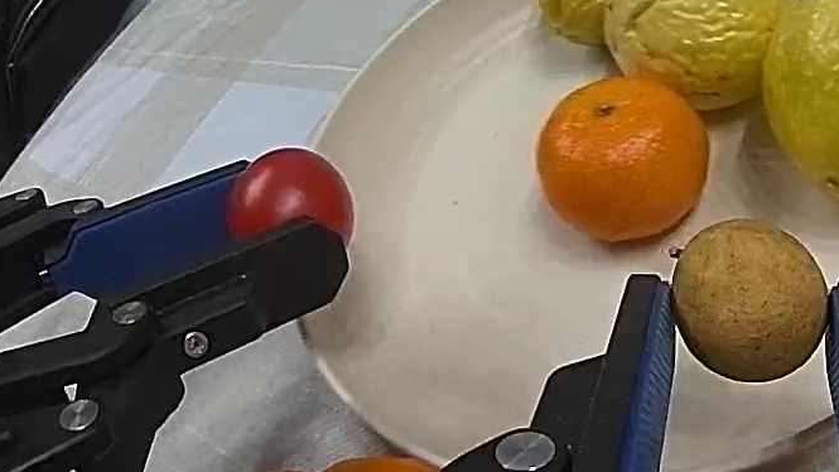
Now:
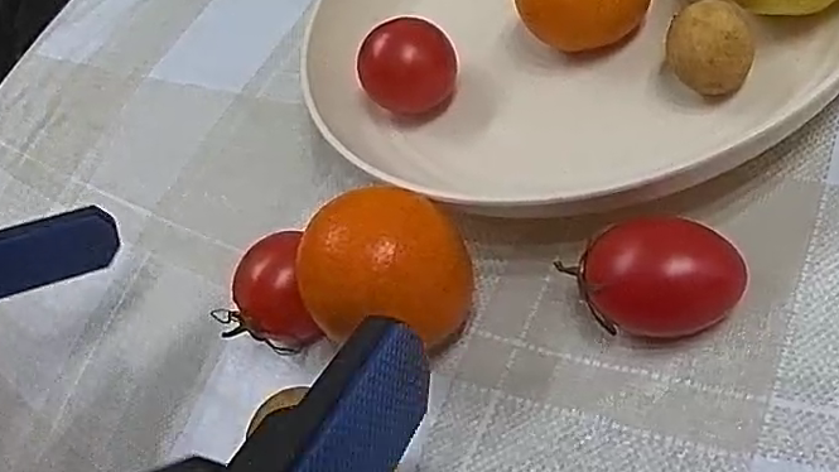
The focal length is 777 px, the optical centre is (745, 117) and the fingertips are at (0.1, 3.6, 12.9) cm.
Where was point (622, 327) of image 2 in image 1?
out of view
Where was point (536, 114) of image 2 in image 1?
[570, 326]
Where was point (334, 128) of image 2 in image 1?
[329, 354]
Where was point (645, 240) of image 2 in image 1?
out of view
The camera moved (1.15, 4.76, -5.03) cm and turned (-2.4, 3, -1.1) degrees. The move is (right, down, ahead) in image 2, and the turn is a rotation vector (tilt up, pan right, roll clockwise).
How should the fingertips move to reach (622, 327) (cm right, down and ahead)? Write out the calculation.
In image 1: out of view, so can't triangulate
Depth by eye ~ 18.9 cm
Right of the camera ~ -3.1 cm
Down from the camera ~ 5.3 cm
Offset = (right, down, depth) - fingertips = (-3.1, 5.3, 18.9) - (0.1, 3.6, 12.9) = (-3.2, 1.7, 6.0) cm
If I closed now, would that point be between the fingertips? no
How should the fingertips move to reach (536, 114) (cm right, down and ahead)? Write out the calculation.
In image 1: (570, 326)
Lens distortion: small
Without the rotation = (570, 326) rotated by (2.4, -3, 1.1) degrees = (525, 290)
Shift in y = 290 - 114 = 176 px
Pixels from centre = 290 - 117 = 173 px
Depth = (focal length * move down - pixels from centre * move ahead) / shift = (777 * 4.76 - 173 * (-5.03)) / 176 = (3698.52 - (-870.19)) / 176 = 4568.71 / 176 = 26.0 cm
Right of the camera ~ -7.2 cm
Down from the camera ~ -0.1 cm
Offset = (right, down, depth) - fingertips = (-7.2, -0.1, 26.0) - (0.1, 3.6, 12.9) = (-7.3, -3.7, 13.1) cm
If I closed now, would that point be between the fingertips? no
